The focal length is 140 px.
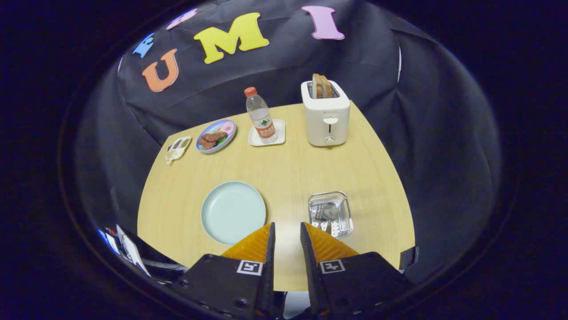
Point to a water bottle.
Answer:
(261,116)

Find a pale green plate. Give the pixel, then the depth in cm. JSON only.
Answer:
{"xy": [233, 212], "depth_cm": 35.0}

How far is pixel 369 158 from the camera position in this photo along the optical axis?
0.385m

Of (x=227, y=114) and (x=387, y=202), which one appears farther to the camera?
(x=227, y=114)

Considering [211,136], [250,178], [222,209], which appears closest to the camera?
[222,209]

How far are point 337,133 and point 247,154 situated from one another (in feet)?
0.987

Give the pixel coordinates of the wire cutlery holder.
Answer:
(330, 213)

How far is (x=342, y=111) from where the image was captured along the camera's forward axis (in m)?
0.314

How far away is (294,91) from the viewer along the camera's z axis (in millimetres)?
642

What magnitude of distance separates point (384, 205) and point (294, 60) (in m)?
0.730

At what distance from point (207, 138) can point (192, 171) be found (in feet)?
0.542

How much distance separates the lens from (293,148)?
0.459 meters

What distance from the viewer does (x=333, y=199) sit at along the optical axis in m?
0.320

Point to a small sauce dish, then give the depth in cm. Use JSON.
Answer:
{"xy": [179, 148], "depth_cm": 55.8}

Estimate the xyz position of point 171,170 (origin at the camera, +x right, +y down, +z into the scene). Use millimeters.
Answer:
(-543, 41, 501)

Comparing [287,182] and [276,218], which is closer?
[276,218]

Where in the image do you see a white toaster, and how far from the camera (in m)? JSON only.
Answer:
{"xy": [326, 113], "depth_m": 0.321}

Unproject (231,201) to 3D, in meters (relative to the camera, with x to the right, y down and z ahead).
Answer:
(-0.161, 0.123, 0.371)

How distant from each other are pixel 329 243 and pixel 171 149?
0.825 m

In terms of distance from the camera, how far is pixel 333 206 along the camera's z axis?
12.57 inches

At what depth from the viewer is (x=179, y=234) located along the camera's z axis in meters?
0.309

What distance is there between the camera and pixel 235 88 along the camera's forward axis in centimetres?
59.9

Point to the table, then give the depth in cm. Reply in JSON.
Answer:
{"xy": [284, 169], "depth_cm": 41.8}
